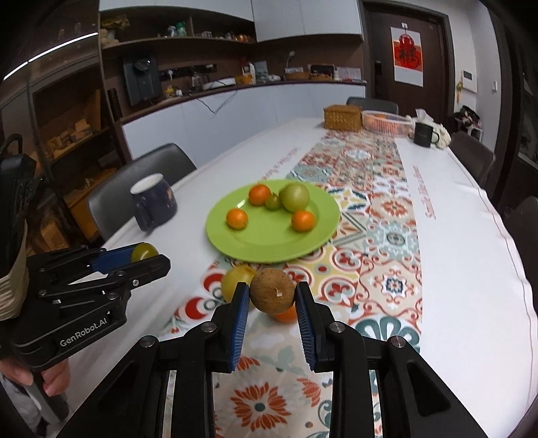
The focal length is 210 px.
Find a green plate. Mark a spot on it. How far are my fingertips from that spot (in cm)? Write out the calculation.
Where the fingertips would meet: pixel (273, 289), depth: about 12.9 cm
Green plate: pixel (269, 239), depth: about 31.3 cm
Ahead = object depth - fingertip depth = 31.3 - 12.9 = 18.4 cm
Right of the fingertips: about -0.5 cm
Down from the fingertips: about -2.5 cm
Distance = sqrt(ahead^2 + right^2 + down^2) = sqrt(18.4^2 + (-0.5)^2 + (-2.5)^2) = 18.6 cm
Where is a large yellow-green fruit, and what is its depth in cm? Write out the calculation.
Pixel: (241, 273)
Edge pixels: (221, 293), (251, 266)
Size in the image = sqrt((251 - 221)^2 + (293 - 266)^2) = 40 px
Physical size: about 4.3 cm
Depth = focal length * physical size / size in the image = 210 * 4.3 / 40 = 22.6 cm
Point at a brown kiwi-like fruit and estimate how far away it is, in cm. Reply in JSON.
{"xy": [271, 286], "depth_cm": 11.2}
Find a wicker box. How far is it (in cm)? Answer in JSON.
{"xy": [340, 117], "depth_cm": 77.2}
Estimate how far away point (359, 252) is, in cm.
27.7
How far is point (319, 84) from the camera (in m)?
1.539
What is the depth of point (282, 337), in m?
0.201
